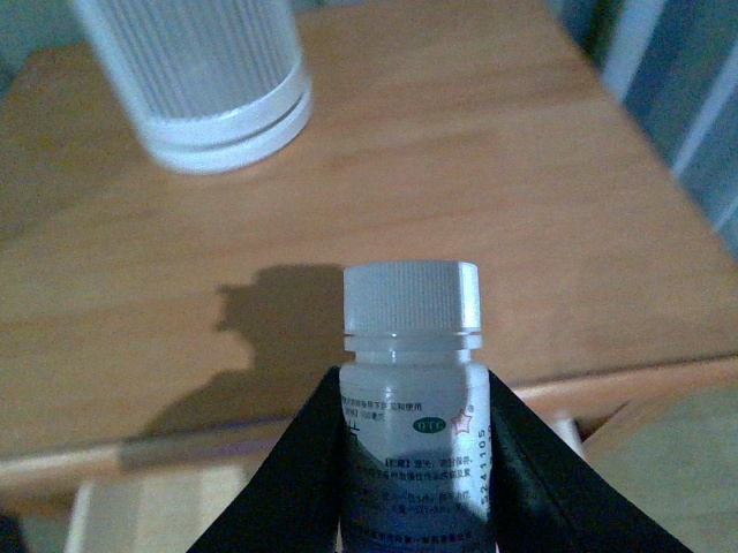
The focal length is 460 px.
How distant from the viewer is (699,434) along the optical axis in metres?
0.663

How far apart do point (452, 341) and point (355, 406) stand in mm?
21

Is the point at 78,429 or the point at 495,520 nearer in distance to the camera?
the point at 495,520

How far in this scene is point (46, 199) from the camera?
30.6cm

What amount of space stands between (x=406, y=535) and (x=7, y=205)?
13.92 inches

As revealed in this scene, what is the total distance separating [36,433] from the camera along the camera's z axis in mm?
212

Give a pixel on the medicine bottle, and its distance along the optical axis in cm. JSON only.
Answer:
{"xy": [413, 346], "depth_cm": 8.1}

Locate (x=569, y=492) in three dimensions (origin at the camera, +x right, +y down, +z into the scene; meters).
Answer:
(0.028, 0.030, 0.064)

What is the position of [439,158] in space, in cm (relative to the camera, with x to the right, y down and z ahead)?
(4.5, -7.9, 29.4)

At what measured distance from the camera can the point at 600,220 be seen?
9.95 inches

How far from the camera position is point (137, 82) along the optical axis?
26.4 cm

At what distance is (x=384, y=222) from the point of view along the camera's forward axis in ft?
0.874

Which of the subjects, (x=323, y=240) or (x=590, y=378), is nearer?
(x=590, y=378)

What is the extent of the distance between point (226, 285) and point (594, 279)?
194mm

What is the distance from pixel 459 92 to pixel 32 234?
30.3 centimetres

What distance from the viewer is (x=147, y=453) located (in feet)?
0.670

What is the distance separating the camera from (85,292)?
257 millimetres

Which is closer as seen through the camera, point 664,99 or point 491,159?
point 491,159
